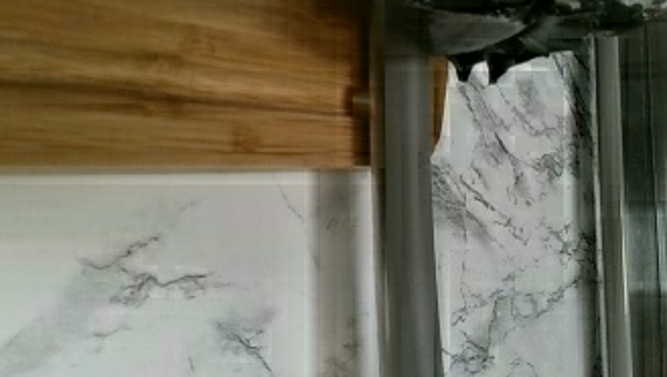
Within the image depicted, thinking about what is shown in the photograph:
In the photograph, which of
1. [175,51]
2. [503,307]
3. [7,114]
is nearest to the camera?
[7,114]

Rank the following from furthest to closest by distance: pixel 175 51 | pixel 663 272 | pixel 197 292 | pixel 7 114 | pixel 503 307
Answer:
1. pixel 663 272
2. pixel 503 307
3. pixel 197 292
4. pixel 175 51
5. pixel 7 114

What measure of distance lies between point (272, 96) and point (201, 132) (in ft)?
0.075

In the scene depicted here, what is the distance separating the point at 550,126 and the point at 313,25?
17.0 centimetres

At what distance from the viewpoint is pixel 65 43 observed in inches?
4.95

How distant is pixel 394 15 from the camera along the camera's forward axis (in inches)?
6.77

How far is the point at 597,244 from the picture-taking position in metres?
0.322

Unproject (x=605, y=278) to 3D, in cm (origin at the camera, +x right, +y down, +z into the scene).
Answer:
(13.9, 4.6, 31.4)

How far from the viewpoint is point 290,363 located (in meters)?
0.184

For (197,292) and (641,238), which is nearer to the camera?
(197,292)

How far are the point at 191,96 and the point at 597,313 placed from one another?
258 millimetres

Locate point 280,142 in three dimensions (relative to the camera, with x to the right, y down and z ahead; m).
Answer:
(-0.013, -0.012, 0.160)

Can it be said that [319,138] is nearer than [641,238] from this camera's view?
Yes

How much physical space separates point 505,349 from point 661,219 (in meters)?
0.104

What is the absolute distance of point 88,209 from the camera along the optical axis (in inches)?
5.78

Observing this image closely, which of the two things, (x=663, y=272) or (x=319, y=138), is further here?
(x=663, y=272)

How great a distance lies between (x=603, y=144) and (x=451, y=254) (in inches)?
4.99

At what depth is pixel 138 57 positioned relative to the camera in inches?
5.33

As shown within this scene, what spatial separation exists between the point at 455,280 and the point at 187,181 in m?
0.121

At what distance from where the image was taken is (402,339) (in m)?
0.166

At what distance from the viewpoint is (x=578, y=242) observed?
31.0cm

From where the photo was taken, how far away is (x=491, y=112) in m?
0.265

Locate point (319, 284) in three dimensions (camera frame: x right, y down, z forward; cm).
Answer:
(-0.4, 2.9, 19.3)
